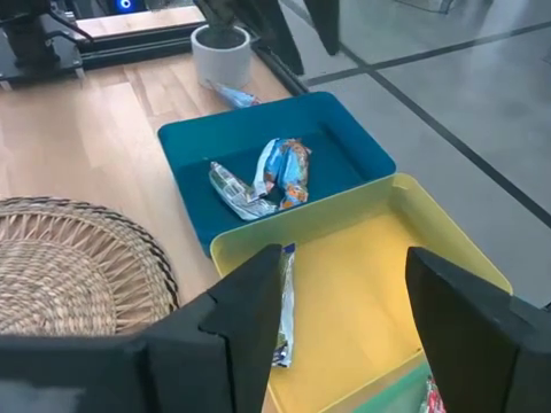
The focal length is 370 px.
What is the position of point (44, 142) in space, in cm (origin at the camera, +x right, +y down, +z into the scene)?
(-32.4, -9.0, 54.8)

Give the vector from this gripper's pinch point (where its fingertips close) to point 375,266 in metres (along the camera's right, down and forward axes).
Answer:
(0.101, 0.054, 0.326)

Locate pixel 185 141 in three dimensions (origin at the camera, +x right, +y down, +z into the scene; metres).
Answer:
(-0.118, -0.086, 0.504)

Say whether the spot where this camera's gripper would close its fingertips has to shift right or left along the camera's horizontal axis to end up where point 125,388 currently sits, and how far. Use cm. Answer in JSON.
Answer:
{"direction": "left", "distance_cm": 3.4}

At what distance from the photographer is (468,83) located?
230.2cm

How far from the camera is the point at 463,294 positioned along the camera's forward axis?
0.071 meters

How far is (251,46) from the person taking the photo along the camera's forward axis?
0.716 meters

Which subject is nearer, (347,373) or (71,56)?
(347,373)

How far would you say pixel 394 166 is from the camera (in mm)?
453

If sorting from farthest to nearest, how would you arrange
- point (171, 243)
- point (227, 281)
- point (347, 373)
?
point (171, 243) > point (347, 373) > point (227, 281)

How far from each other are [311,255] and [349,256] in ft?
0.151

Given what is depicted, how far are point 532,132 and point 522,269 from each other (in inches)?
39.79

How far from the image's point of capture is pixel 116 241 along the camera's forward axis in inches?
17.44

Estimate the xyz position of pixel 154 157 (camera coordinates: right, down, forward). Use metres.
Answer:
(-0.169, -0.069, 0.537)

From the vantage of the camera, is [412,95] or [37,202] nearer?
[37,202]

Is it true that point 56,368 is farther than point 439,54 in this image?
No

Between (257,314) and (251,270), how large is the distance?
0.013m

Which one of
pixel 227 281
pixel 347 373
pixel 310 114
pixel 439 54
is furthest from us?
pixel 439 54

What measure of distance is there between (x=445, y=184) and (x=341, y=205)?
147.5 centimetres

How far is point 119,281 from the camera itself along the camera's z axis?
0.409 metres

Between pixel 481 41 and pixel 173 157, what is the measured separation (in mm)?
3034

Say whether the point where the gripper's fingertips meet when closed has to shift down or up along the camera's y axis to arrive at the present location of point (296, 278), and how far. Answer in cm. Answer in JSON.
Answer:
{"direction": "down", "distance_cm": 6.4}

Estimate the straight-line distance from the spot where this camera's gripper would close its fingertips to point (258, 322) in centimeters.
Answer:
3.8

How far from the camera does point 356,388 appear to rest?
13.72 inches

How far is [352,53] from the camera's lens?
97.57 inches

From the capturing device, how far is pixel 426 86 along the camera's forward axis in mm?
2257

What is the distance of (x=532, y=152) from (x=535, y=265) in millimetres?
778
